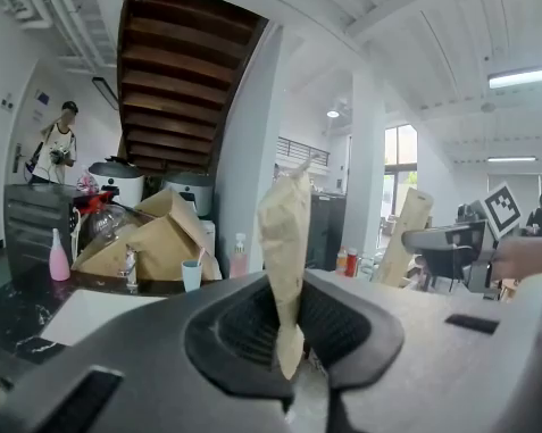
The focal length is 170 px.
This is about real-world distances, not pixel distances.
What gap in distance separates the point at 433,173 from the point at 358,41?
4.817m

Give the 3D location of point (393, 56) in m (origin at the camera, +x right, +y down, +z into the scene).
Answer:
(1.387, -1.791, 1.128)

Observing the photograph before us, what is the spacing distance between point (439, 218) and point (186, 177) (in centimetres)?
604.7

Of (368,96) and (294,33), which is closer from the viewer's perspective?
(294,33)

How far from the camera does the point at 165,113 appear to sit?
1.714m

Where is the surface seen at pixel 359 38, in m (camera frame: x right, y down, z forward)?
(0.768, -1.570, 0.896)

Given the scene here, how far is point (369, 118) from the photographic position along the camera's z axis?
121.3 cm

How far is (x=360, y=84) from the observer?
1260 millimetres

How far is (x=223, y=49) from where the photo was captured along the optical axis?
1.135 m

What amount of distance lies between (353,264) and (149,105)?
100.56 inches

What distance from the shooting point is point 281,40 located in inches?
36.61

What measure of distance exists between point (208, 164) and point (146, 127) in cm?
108.1

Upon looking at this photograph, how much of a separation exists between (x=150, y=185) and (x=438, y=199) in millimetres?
6740

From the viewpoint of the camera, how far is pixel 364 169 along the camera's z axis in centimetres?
130.2

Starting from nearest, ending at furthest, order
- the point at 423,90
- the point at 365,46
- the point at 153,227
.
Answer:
the point at 153,227, the point at 365,46, the point at 423,90

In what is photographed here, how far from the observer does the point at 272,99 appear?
99.2 centimetres

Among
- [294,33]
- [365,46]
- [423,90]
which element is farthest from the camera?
[423,90]

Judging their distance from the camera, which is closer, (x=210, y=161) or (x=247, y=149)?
(x=247, y=149)

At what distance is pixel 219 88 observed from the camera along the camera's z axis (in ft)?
5.171

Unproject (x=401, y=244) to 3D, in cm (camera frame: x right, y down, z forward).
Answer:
(21.4, 5.5, 24.0)

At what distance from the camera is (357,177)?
1366 mm

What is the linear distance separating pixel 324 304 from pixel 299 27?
5.913ft

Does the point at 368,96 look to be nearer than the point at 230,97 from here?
Yes
